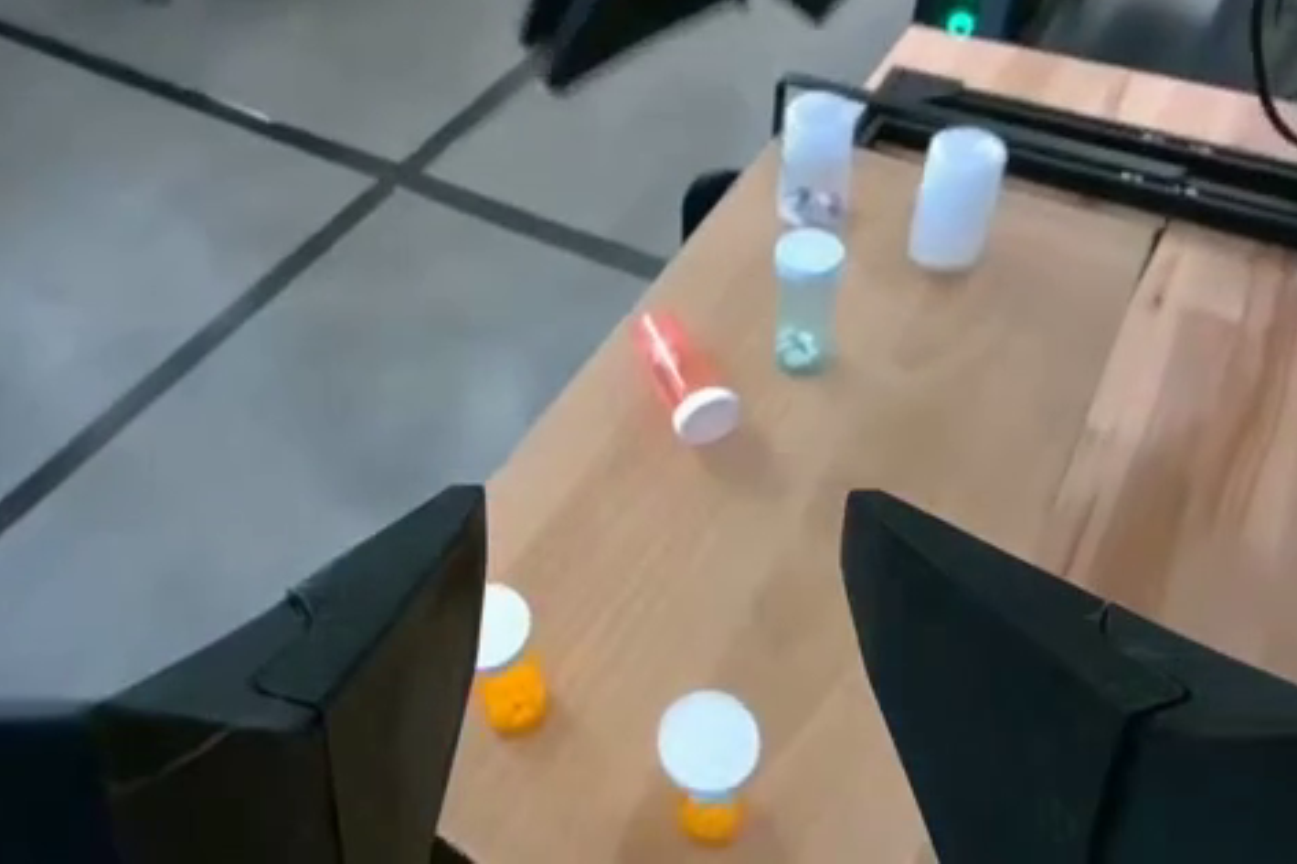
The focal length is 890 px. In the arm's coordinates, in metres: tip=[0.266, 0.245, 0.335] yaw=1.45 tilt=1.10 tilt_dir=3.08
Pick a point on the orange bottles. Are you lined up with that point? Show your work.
Orange bottles: at (708, 755)
Going straight down, the gripper lands: below the picture
Error right in the picture ≈ 0.002 m
Error up in the picture ≈ 0.024 m
Picture right, in the arm's axes = (cos(yaw), sin(yaw)) = (cos(1.45), sin(1.45)) = (0.121, 0.993)
Picture up, in the arm's axes = (-sin(yaw), cos(yaw)) = (-0.993, 0.121)
Move = error right × picture right + error up × picture up = 0.002 × (0.121, 0.993) + 0.024 × (-0.993, 0.121) = (-0.024, 0.005) m
Goal = tip + move = (0.266, 0.245) + (-0.024, 0.005) = (0.242, 0.250) m
Distance to move = √((-0.024)² + 0.005²) = 0.025 m
Lined up (within 0.02 m)? 0.025 ≥ 0.02, so no
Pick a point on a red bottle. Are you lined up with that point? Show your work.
Red bottle: at (675, 382)
Going straight down, the gripper lands: below the picture
Error right in the picture ≈ 0.001 m
Error up in the picture ≈ 0.202 m
Picture right, in the arm's axes = (cos(yaw), sin(yaw)) = (cos(1.45), sin(1.45)) = (0.121, 0.993)
Picture up, in the arm's axes = (-sin(yaw), cos(yaw)) = (-0.993, 0.121)
Move = error right × picture right + error up × picture up = 0.001 × (0.121, 0.993) + 0.202 × (-0.993, 0.121) = (-0.200, 0.025) m
Goal = tip + move = (0.266, 0.245) + (-0.200, 0.025) = (0.066, 0.270) m
Distance to move = √((-0.200)² + 0.025²) = 0.202 m
Lined up (within 0.02 m)? 0.202 ≥ 0.02, so no
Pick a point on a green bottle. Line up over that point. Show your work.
Green bottle: at (810, 303)
Going straight down, the gripper lands: below the picture
Error right in the picture ≈ 0.057 m
Error up in the picture ≈ 0.209 m
Picture right, in the arm's axes = (cos(yaw), sin(yaw)) = (cos(1.45), sin(1.45)) = (0.121, 0.993)
Picture up, in the arm's axes = (-sin(yaw), cos(yaw)) = (-0.993, 0.121)
Move = error right × picture right + error up × picture up = 0.057 × (0.121, 0.993) + 0.209 × (-0.993, 0.121) = (-0.201, 0.082) m
Goal = tip + move = (0.266, 0.245) + (-0.201, 0.082) = (0.065, 0.327) m
Distance to move = √((-0.201)² + 0.082²) = 0.217 m
Lined up already (within 0.02 m)? 0.217 ≥ 0.02, so no
